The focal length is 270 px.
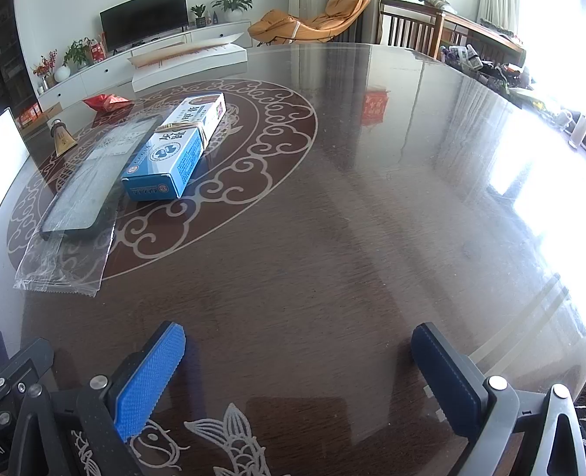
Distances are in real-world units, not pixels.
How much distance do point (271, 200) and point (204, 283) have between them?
6.6 cm

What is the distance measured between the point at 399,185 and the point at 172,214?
0.507 ft

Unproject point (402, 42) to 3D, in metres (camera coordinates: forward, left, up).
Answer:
(1.625, -0.884, 1.604)

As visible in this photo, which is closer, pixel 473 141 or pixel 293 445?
pixel 293 445

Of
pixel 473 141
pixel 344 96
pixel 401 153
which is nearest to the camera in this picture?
pixel 401 153

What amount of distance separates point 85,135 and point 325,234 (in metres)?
0.35

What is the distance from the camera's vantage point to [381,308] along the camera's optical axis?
0.392ft

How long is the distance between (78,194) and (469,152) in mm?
351

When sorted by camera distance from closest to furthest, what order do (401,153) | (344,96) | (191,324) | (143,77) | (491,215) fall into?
1. (191,324)
2. (491,215)
3. (401,153)
4. (344,96)
5. (143,77)

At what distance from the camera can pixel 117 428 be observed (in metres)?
0.05

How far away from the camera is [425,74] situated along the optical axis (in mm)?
384

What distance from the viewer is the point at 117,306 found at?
120 millimetres

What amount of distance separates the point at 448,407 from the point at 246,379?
0.263 ft

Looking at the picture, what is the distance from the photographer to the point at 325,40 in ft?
5.56

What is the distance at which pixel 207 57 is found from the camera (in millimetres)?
365

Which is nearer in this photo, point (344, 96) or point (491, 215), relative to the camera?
point (491, 215)

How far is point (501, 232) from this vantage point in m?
0.15

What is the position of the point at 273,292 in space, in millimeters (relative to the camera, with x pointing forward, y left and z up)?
(126, 9, -26)

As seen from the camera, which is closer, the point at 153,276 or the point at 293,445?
the point at 293,445

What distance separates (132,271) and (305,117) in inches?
7.87

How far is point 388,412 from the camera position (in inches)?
3.50

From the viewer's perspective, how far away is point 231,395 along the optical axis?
96mm

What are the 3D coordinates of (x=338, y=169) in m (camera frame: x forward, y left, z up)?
(0.185, -0.032, 0.048)
